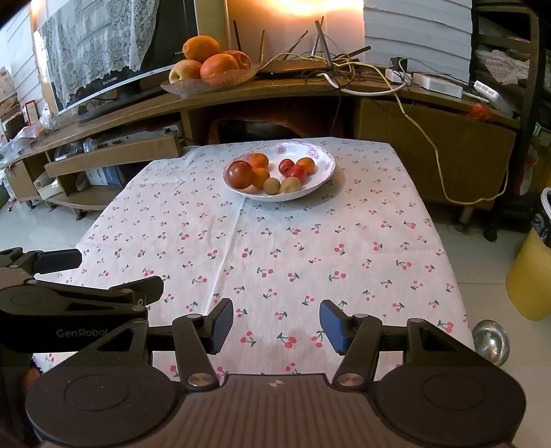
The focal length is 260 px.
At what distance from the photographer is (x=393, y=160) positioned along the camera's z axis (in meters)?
0.441

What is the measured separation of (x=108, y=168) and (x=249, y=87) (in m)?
0.603

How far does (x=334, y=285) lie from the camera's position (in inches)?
10.32

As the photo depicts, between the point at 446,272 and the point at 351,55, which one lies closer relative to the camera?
the point at 446,272

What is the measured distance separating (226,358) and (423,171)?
1.878 ft

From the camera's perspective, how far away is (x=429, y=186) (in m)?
0.546

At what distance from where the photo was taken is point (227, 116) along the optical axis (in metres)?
0.585

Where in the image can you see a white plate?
(322, 174)

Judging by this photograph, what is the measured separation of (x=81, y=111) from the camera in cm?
86.3

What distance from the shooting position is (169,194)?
43.6 cm

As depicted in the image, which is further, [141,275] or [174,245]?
[174,245]

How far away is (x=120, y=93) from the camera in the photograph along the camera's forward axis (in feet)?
2.436

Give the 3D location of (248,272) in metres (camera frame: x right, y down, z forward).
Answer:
(-0.034, 0.034, 0.290)

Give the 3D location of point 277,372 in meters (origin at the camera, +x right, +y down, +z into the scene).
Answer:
(0.000, 0.113, 0.203)

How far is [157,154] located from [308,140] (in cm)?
36.4

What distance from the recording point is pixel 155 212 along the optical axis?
400mm

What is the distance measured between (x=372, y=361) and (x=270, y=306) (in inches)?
7.76

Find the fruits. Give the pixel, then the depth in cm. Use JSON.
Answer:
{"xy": [267, 174], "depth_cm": 38.8}
